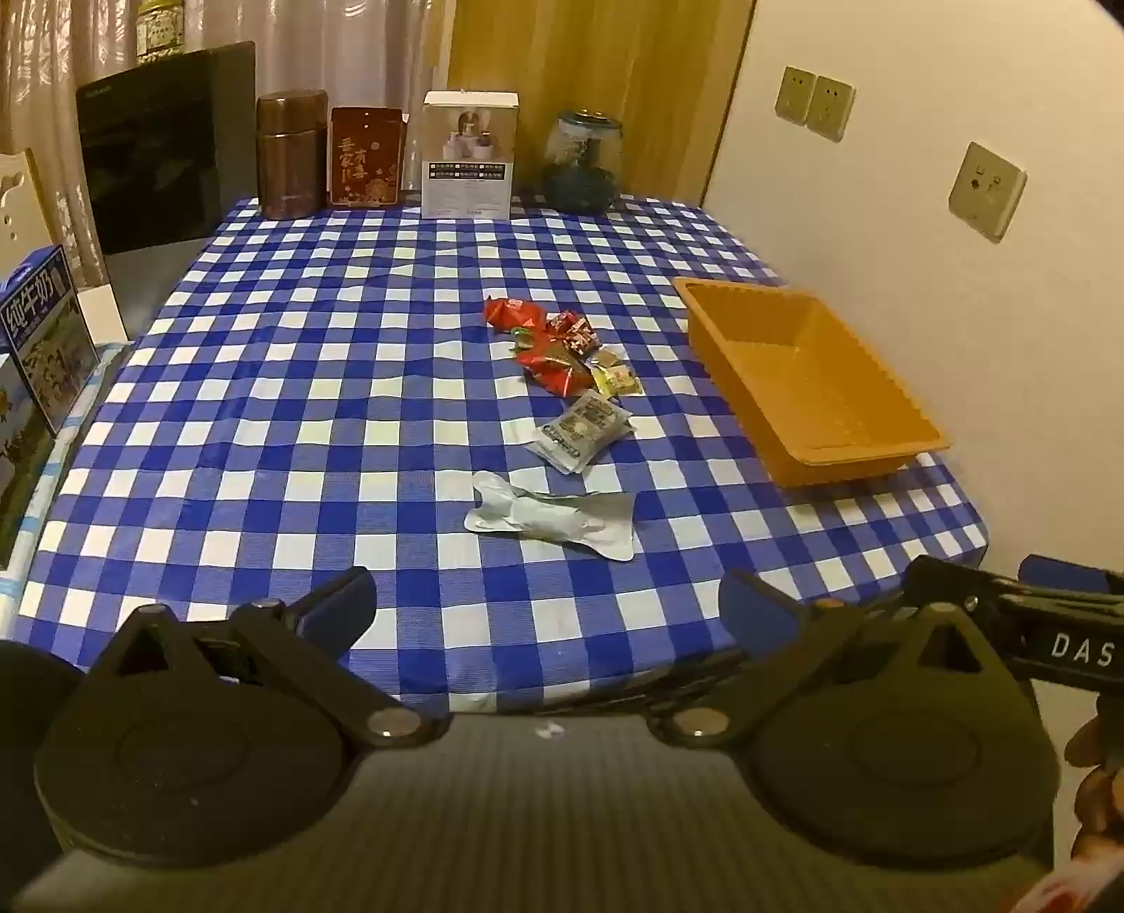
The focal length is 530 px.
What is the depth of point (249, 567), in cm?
30.1
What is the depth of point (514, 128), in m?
0.649
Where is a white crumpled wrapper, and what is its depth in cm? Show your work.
Pixel: (554, 516)
Edges: (478, 505), (634, 529)
Apparent size = sqrt((634 - 478)**2 + (529 - 505)**2) = 158 px
Real size ~ 11.0 cm
Depth = focal length * real size / apparent size = 530 * 11.0 / 158 = 36.9 cm
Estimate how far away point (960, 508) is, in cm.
43.2
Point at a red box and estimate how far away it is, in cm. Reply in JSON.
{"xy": [366, 156], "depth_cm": 66.8}
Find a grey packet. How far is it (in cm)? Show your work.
Pixel: (579, 432)
Edges: (563, 412), (597, 453)
Apparent size = sqrt((597 - 563)**2 + (453 - 412)**2) = 53 px
Real size ~ 4.4 cm
Depth = focal length * real size / apparent size = 530 * 4.4 / 53 = 44.0 cm
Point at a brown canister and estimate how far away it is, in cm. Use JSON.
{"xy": [291, 154], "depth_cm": 62.1}
